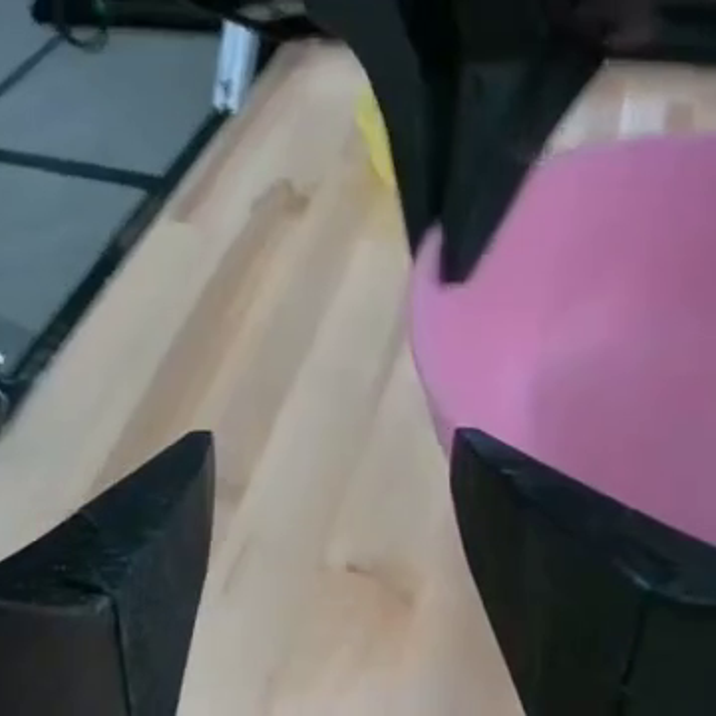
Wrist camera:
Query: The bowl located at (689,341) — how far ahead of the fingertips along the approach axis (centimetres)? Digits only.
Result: 8
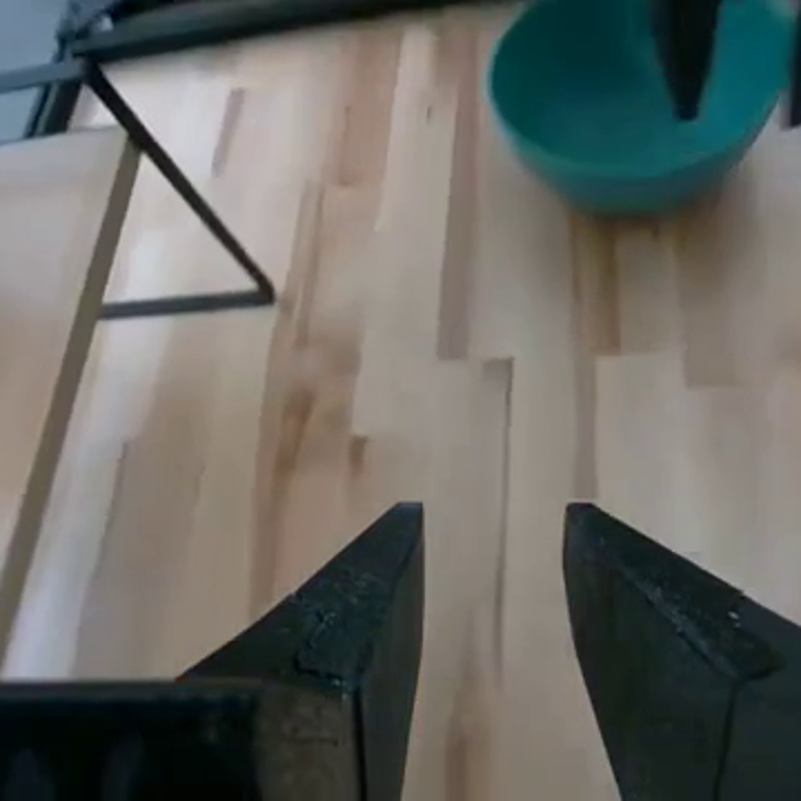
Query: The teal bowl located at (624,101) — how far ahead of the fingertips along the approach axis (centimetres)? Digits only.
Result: 37
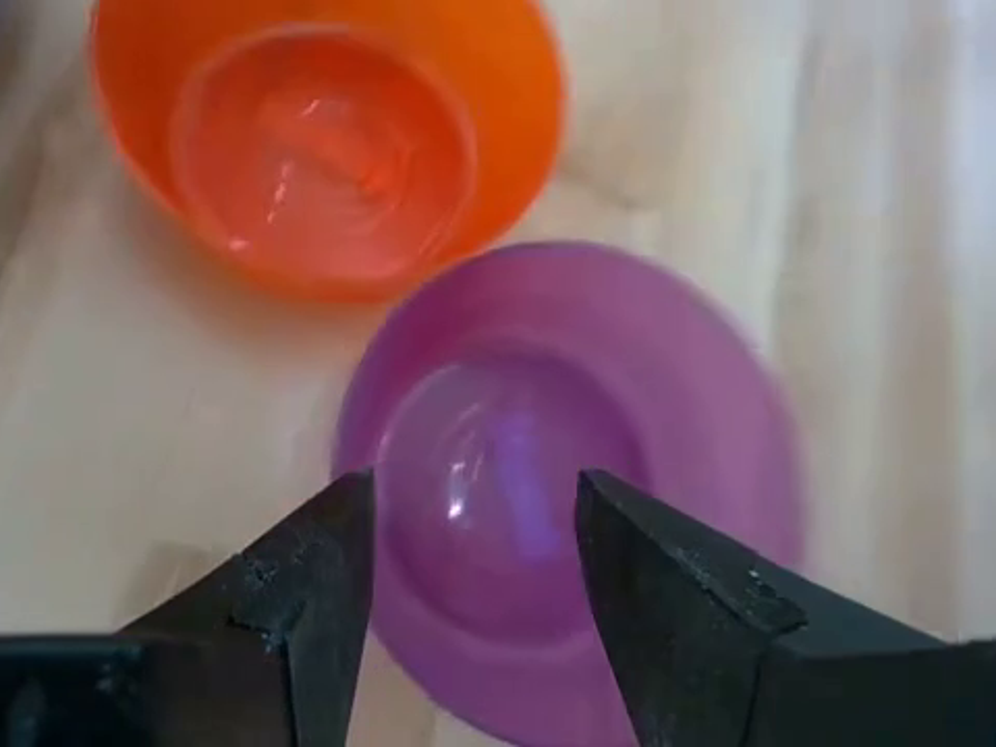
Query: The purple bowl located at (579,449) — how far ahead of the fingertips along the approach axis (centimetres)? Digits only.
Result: 7
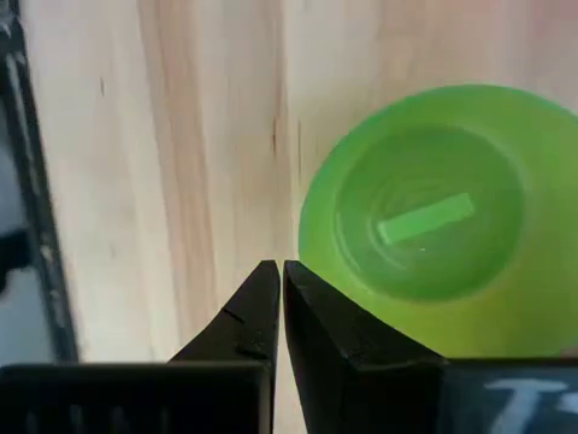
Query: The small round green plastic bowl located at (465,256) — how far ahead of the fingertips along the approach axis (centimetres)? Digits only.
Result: 8
